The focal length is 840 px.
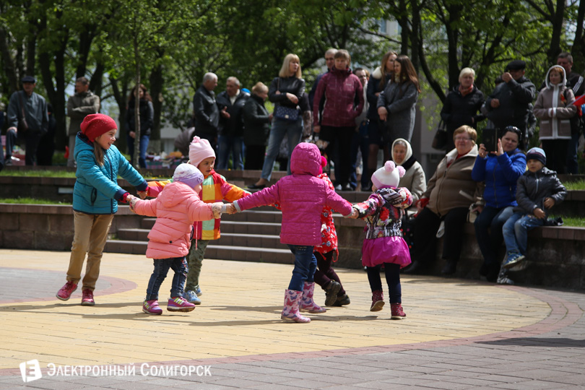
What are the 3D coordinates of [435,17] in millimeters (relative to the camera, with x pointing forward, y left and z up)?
(27578, -4703, 5817)

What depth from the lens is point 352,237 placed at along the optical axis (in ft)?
41.4

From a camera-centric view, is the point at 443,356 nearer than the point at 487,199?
Yes

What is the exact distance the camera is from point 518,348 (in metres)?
6.18

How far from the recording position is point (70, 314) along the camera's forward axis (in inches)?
297

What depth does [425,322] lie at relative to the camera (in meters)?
7.52

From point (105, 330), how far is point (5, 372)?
1.72 meters

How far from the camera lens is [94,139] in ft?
26.9

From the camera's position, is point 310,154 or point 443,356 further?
point 310,154

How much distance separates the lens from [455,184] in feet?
38.3

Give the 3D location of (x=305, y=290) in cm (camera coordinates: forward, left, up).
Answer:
(800, -12, -91)

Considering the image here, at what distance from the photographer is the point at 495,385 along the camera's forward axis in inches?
192

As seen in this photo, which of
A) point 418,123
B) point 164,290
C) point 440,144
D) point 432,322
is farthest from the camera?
point 418,123

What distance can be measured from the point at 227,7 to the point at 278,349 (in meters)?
27.5

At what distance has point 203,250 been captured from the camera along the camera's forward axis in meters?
8.52

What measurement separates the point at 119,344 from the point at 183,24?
18616mm

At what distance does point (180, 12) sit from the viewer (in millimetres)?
23688

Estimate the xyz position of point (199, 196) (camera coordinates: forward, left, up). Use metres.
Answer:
(8.38, 0.92, -0.02)

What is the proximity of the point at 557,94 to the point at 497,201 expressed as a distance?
136 inches

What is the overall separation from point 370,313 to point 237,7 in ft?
86.5

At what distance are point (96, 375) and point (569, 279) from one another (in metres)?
7.16

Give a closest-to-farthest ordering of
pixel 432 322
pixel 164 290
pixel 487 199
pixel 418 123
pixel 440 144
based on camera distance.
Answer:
pixel 432 322 → pixel 164 290 → pixel 487 199 → pixel 440 144 → pixel 418 123
